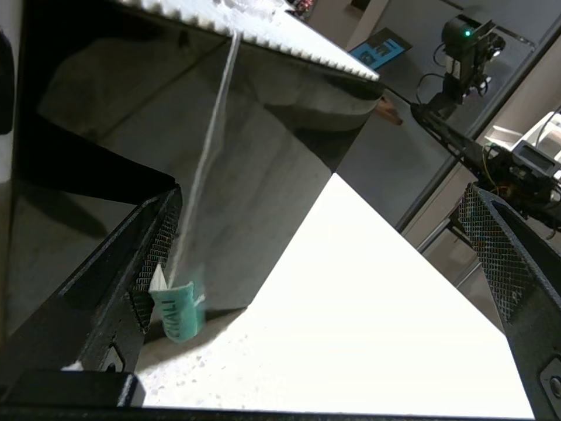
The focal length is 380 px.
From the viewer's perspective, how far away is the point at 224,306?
21.8 centimetres

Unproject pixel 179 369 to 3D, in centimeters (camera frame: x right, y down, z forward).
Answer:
(-5.0, 7.9, 19.0)

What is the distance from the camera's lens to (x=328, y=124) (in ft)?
0.514

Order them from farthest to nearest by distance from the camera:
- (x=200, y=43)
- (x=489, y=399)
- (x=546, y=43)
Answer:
(x=546, y=43)
(x=489, y=399)
(x=200, y=43)

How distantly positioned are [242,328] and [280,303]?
38mm

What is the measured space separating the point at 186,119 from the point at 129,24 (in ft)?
0.101

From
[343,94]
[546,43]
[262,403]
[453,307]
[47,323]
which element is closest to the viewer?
[47,323]

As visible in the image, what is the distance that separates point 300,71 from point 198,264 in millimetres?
93

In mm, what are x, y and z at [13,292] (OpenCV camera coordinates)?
(-82, 25, 118)

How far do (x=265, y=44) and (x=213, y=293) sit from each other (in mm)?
130

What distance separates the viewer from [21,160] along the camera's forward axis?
0.092 meters

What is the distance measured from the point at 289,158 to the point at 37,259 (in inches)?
3.71

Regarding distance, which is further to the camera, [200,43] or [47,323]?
[200,43]

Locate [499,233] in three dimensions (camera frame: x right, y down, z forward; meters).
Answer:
(0.057, 0.006, 0.096)

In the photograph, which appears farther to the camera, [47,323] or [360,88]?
[360,88]

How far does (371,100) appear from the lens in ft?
0.544

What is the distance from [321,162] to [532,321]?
0.111m

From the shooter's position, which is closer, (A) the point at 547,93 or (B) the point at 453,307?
(B) the point at 453,307

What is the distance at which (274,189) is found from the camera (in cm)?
16.6

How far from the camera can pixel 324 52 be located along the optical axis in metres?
0.143

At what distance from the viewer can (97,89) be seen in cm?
9.0

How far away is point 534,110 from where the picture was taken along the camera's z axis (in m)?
1.246

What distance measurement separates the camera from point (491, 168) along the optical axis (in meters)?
1.020
